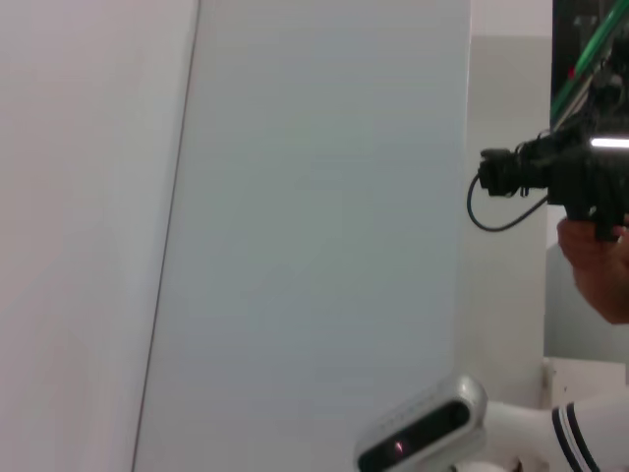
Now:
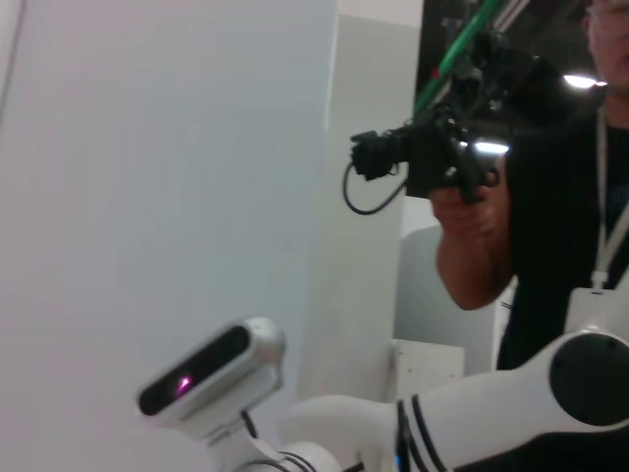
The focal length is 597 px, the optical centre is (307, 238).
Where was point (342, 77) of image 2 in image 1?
[471, 93]
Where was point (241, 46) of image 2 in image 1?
[376, 87]
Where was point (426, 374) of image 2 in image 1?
[584, 394]
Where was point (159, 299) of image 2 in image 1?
[316, 325]
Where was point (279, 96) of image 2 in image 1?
[415, 129]
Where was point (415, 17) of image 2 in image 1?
[545, 24]
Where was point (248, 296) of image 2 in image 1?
[397, 320]
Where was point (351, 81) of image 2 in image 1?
[481, 96]
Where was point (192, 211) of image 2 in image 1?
[340, 243]
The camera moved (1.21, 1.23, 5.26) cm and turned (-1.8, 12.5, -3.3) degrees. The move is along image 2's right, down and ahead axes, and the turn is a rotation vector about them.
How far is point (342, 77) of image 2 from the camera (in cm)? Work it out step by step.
Same point in image 1: (471, 93)
Lens distortion: small
With the camera's turn undone = (471, 93) rotated by (1.8, -12.5, 3.3) degrees = (346, 84)
Parallax in y = 84 - 77 = 7 px, too small to triangulate
Depth by eye ≈ 199.0 cm
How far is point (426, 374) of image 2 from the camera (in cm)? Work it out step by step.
Same point in image 1: (584, 394)
Lens distortion: small
With the camera's turn undone = (584, 394) rotated by (1.8, -12.5, 3.3) degrees = (429, 375)
Parallax in x = 429 - 426 = 3 px, too small to triangulate
Depth by eye ≈ 177.6 cm
